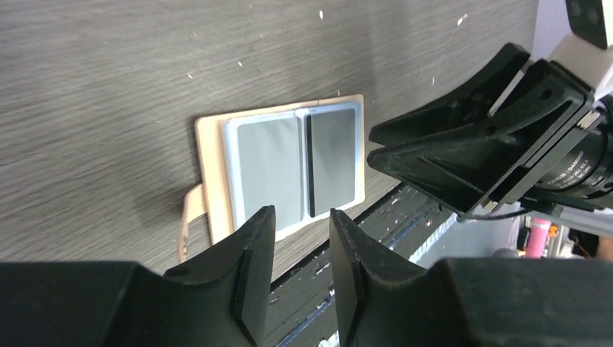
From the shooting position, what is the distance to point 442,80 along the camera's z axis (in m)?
0.375

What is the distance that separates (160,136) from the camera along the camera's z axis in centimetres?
17.9

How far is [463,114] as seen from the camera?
0.234 metres

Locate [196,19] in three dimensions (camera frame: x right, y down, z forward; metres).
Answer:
(-0.063, -0.089, 0.178)

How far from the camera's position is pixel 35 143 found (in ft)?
0.471

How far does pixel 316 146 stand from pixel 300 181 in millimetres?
31

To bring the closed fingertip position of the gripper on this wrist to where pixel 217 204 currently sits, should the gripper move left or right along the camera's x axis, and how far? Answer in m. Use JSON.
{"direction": "left", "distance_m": 0.056}

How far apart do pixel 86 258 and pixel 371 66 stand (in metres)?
0.257

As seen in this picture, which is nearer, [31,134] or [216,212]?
[31,134]

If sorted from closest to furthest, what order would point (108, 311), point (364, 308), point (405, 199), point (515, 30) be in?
point (108, 311) → point (364, 308) → point (405, 199) → point (515, 30)

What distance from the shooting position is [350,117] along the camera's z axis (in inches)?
10.55

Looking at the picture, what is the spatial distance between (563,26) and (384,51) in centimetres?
47.9

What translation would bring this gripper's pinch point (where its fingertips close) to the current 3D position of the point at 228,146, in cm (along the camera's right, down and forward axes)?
(-4.8, -3.6, 5.4)

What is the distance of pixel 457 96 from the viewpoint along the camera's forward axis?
0.230 meters

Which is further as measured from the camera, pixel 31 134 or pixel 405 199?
pixel 405 199

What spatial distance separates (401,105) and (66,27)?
0.283m

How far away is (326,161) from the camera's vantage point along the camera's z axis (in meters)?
0.259

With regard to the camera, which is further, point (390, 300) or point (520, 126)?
point (520, 126)

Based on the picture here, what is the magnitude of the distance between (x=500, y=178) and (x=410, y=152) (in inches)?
2.32

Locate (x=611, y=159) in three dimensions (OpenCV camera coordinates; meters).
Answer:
(0.196, -0.010, 0.199)

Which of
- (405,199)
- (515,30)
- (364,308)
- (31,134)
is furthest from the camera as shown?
(515,30)

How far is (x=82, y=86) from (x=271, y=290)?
20.0cm

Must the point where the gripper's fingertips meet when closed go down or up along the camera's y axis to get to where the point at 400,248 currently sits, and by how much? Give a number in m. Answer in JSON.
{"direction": "down", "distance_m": 0.074}

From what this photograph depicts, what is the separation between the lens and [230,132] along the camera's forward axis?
0.661 feet

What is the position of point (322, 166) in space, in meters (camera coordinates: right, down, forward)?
(0.013, -0.006, 0.258)

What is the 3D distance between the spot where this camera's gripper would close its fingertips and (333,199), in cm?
13.2

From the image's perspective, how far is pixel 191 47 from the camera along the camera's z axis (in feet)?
0.589
